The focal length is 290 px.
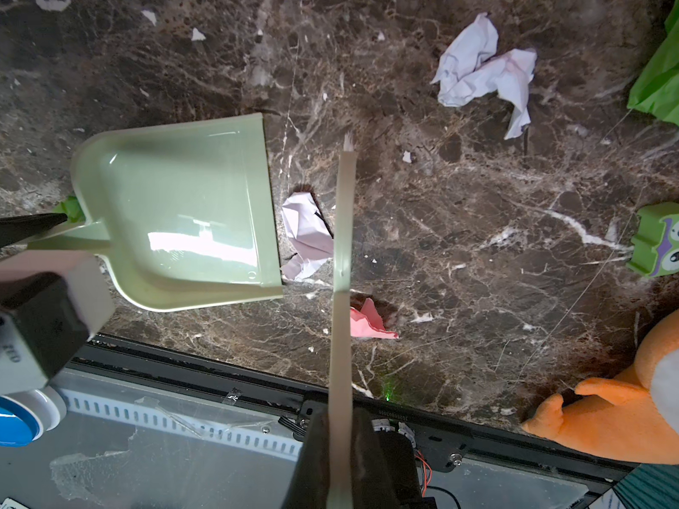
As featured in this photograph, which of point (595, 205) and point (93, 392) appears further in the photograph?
point (93, 392)

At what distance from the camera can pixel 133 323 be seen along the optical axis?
273 millimetres

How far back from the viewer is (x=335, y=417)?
0.080m

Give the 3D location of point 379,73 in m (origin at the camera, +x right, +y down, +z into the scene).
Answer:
(0.025, -0.106, 0.183)

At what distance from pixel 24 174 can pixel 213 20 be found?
0.183 meters

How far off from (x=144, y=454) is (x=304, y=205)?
38.2cm

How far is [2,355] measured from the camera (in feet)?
0.285

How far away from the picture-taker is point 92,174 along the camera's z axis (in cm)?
18.4

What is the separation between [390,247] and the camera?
9.11 inches

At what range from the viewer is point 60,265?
4.26 inches

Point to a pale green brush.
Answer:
[342,246]

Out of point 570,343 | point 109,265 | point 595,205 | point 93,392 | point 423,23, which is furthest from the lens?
point 93,392

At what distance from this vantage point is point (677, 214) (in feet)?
0.642

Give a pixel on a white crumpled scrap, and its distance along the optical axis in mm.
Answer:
(483, 72), 164 mm

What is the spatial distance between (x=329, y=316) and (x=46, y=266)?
0.630 ft

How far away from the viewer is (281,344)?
0.912 feet

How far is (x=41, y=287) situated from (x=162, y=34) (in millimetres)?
159

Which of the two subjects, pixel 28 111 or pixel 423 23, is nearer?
pixel 423 23

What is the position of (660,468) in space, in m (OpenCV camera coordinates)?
(0.365, 0.228, 0.319)

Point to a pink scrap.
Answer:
(366,323)
